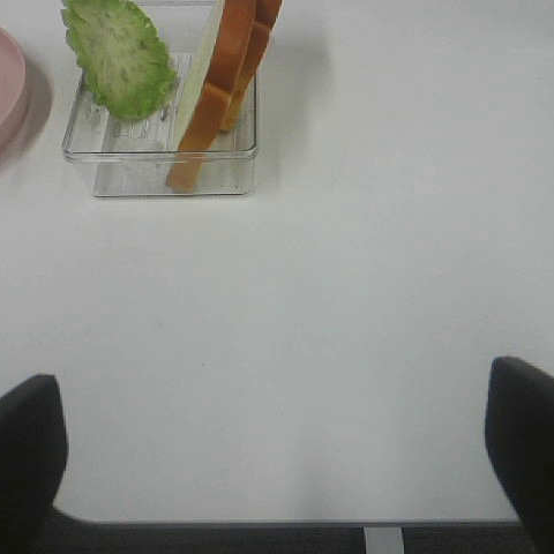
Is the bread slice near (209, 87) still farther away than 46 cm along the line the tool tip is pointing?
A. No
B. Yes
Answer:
A
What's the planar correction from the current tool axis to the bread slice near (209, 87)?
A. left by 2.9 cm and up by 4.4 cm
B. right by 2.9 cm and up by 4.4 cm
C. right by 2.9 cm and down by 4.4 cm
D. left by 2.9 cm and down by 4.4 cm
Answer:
A
